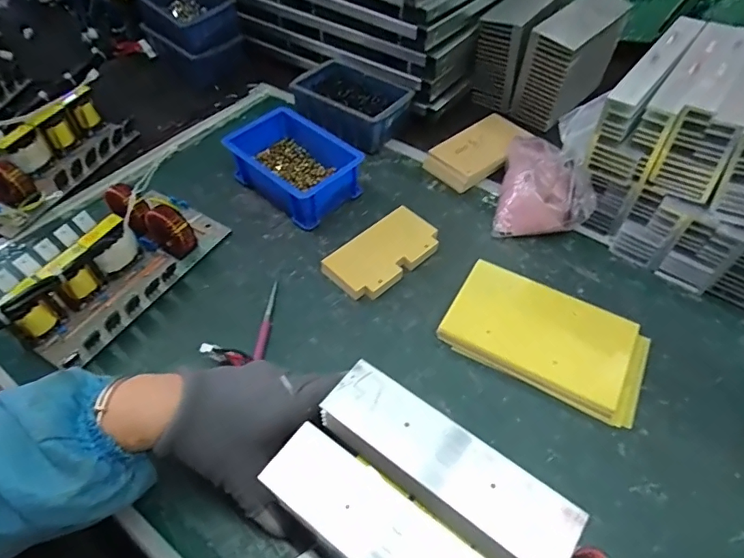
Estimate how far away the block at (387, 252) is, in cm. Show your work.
Edges: (338, 286), (430, 223)
Actual span ≈ 11.7 cm
Span in pixels = √((430 - 338)² + (286 - 223)²) = 112 px
Focal length ≈ 480 px
Depth = focal length × actual span / span in pixels = 480 × 11.7 / 112 = 50.1 cm
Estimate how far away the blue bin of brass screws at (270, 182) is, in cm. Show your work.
Edges: (245, 125), (345, 201)
Actual span ≈ 14.7 cm
Span in pixels = √((345 - 245)² + (201 - 125)²) = 126 px
Depth = focal length × actual span / span in pixels = 480 × 14.7 / 126 = 56.0 cm
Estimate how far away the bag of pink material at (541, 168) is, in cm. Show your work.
Edges: (608, 93), (493, 236)
Actual span ≈ 19.8 cm
Span in pixels = √((608 - 493)² + (236 - 93)²) = 184 px
Depth = focal length × actual span / span in pixels = 480 × 19.8 / 184 = 51.7 cm
